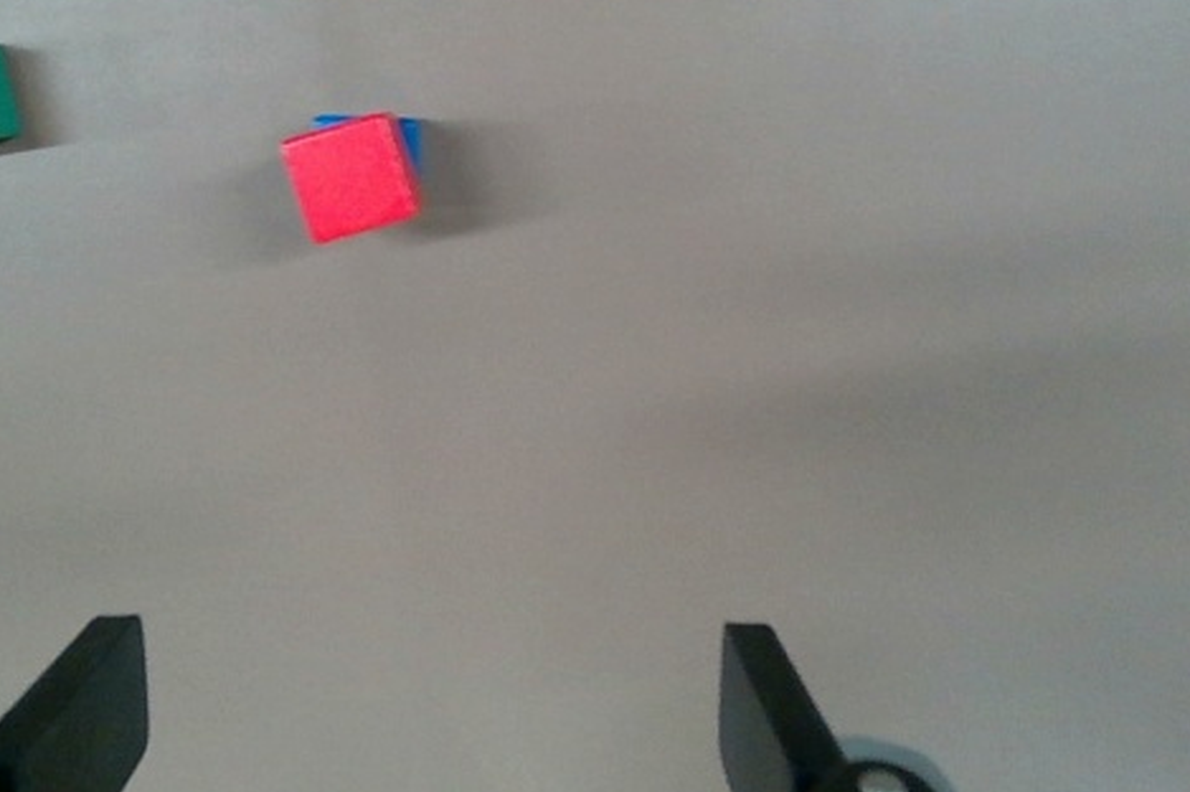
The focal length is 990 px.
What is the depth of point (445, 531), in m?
0.554
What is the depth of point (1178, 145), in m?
0.514
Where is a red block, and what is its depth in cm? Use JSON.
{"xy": [353, 173], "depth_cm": 44.1}
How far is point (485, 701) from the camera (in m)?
0.569
